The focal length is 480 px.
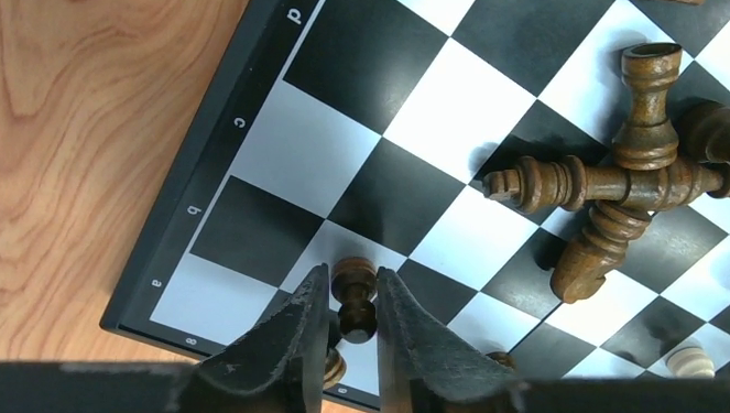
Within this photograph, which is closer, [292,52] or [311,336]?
[311,336]

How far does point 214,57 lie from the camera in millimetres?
136

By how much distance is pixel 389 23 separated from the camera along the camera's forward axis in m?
0.120

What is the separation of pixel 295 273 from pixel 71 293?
0.087 m

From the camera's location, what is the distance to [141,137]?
14.5 centimetres

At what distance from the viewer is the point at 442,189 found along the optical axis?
0.481ft

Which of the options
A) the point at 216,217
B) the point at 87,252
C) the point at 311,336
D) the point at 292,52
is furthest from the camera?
the point at 87,252

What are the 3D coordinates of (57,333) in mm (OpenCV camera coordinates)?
(-119, 49, 180)

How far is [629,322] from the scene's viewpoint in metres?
0.187

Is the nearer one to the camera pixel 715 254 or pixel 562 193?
pixel 562 193

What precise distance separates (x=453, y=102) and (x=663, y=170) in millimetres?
63

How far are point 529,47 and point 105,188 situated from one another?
13.5cm

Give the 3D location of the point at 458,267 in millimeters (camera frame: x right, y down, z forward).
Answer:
(32, 21, 163)

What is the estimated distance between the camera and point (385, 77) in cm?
12.7

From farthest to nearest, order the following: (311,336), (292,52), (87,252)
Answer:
(87,252) → (292,52) → (311,336)

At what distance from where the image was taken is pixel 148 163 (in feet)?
0.490

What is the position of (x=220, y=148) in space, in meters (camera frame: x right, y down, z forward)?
(-0.040, -0.016, 0.132)

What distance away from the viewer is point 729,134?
131mm

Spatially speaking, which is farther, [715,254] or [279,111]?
[715,254]

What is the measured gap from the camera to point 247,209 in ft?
0.470

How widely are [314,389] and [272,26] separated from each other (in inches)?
3.36

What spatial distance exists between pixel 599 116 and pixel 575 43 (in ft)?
0.079

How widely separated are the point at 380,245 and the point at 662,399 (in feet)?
0.401
